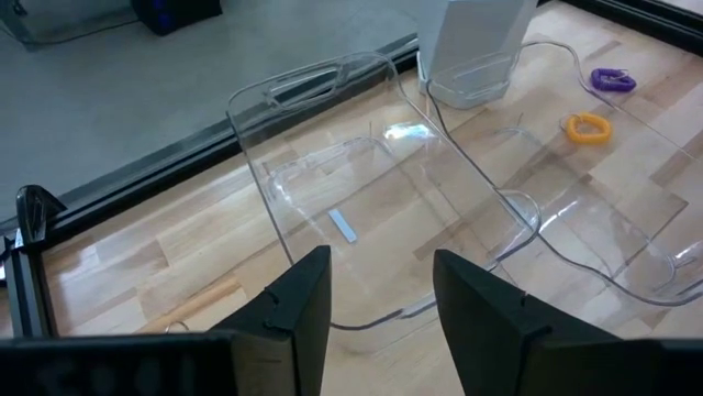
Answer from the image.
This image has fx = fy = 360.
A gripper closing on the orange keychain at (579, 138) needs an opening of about 5 centimetres.
